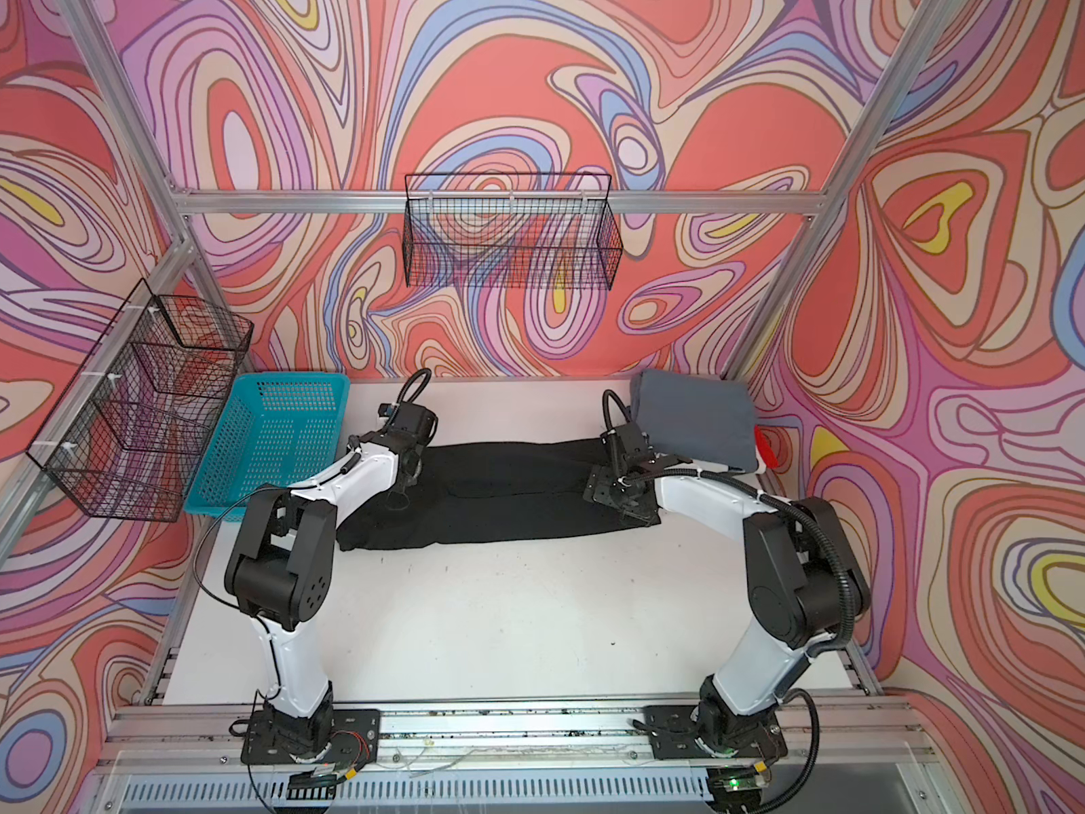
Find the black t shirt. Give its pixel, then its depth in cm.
(472, 489), 102.2 cm
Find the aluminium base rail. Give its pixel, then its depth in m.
(134, 738), 0.758 m
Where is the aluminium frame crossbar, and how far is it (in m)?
(184, 201), 0.911 m
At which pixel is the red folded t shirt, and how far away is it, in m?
(769, 455), 1.055 m
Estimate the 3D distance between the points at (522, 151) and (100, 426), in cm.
81.9
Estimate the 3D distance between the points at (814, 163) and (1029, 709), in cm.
87.8
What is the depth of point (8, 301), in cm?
60.6
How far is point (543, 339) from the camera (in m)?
1.212
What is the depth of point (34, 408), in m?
0.645
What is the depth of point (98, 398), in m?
0.687
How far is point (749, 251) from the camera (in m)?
1.028
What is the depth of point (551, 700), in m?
0.794
